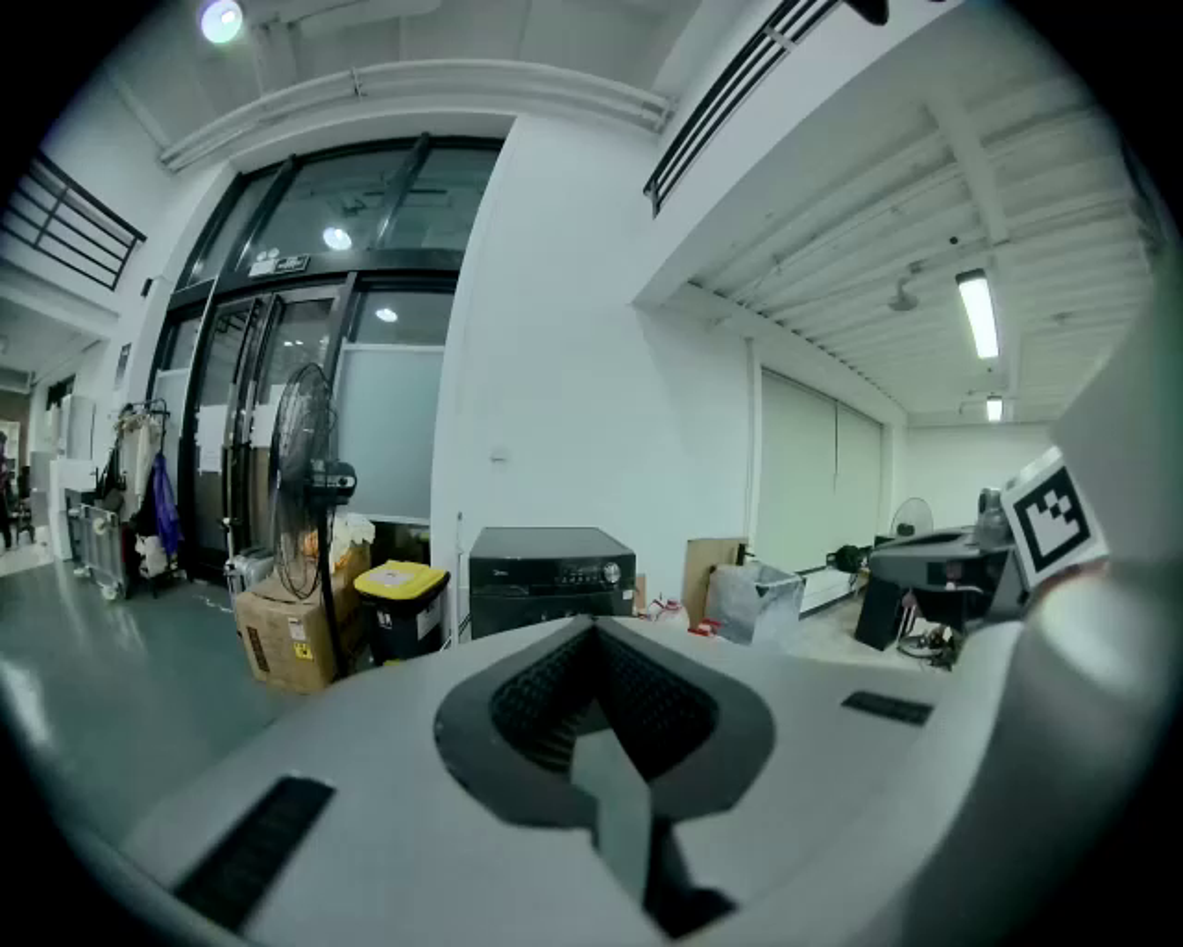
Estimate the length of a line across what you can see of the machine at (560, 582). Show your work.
True size ≈ 57.8 cm
Opposite edges: (468, 582), (633, 582)
Size in pixels = 633 − 468 = 165 px
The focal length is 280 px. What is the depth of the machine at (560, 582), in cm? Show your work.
Distance from the camera = focal length × true size ÷ size in pixels = 280 × 57.8 ÷ 165 = 98.1 cm
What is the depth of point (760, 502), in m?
2.35
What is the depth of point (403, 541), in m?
1.95
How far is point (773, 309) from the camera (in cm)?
190.3
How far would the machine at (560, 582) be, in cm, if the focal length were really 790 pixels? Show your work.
Distance from the camera = focal length × true size ÷ size in pixels = 790 × 57.8 ÷ 165 = 276.7 cm
